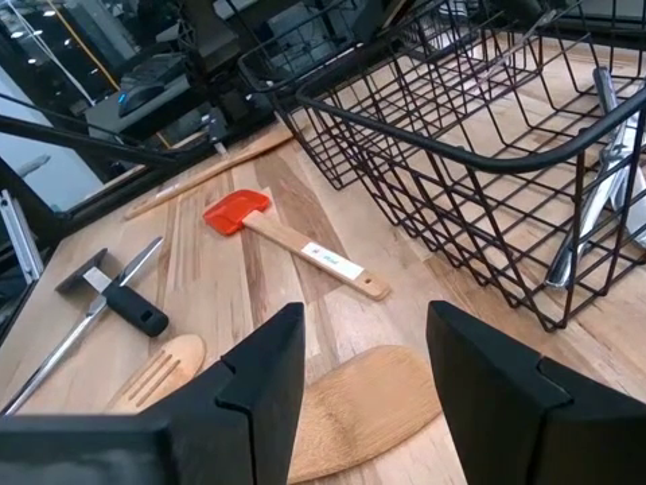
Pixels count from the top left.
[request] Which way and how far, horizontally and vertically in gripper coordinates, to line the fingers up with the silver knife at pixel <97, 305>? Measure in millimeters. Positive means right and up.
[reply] -259, -163
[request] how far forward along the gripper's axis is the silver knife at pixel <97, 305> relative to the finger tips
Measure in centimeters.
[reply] 30.6
